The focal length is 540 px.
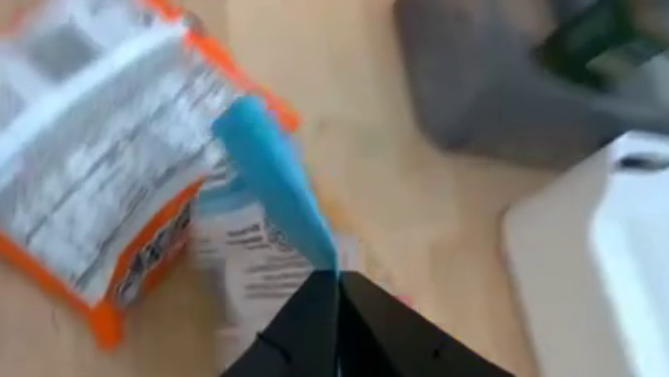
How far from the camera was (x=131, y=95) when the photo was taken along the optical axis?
7.81 inches

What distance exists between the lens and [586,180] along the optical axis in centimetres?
28.3

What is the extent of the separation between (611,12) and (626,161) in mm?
120

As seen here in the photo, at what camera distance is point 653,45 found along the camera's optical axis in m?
0.370

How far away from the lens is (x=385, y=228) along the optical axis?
0.288 m

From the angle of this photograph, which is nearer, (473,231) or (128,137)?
(128,137)

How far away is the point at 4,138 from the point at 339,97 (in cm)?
18.4

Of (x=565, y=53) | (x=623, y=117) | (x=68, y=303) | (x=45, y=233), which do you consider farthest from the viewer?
(x=565, y=53)

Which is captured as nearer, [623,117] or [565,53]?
[623,117]

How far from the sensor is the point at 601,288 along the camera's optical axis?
270 mm

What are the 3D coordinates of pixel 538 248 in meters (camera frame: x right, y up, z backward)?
(0.110, -0.033, -0.304)

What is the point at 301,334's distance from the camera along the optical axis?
0.244 ft

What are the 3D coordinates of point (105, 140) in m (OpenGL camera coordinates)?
(-0.082, 0.017, -0.185)

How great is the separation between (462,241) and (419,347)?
250mm

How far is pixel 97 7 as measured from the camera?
0.210 m

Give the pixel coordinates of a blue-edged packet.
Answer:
(264, 221)

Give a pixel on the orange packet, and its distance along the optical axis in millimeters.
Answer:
(63,146), 175 millimeters

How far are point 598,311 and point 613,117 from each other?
10.6cm

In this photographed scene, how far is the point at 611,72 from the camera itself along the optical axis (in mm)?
393
